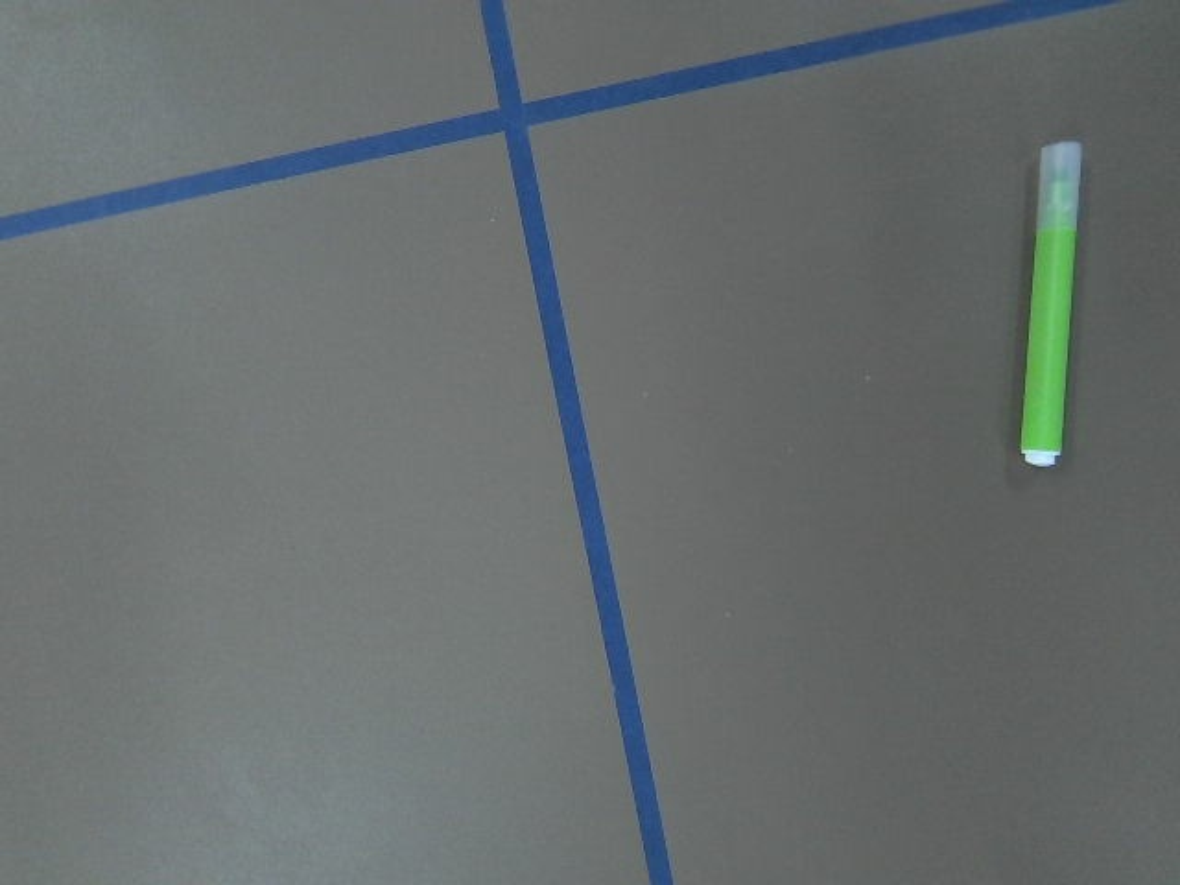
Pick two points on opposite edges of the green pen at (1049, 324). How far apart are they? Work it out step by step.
True size ≈ 13.6 cm
Edge pixels: (1039, 465), (1062, 142)
Size in the image = √((1062 - 1039)² + (465 - 142)²) = 324 px
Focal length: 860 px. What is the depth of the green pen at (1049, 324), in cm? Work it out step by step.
Depth = focal length · true size / size in the image = 860 · 13.6 / 324 = 36.1 cm
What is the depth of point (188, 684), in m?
0.395
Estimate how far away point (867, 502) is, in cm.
37.8
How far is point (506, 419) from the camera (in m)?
0.383
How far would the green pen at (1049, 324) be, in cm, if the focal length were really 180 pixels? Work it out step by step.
Depth = focal length · true size / size in the image = 180 · 13.6 / 324 = 7.6 cm
